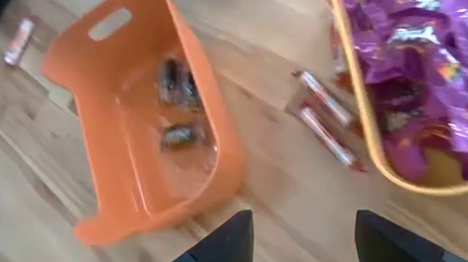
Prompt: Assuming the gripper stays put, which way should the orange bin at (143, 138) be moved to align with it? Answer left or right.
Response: right

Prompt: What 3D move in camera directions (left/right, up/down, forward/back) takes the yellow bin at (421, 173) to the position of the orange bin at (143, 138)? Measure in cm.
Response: 24.8 cm to the left, 3.6 cm up and 10.9 cm forward

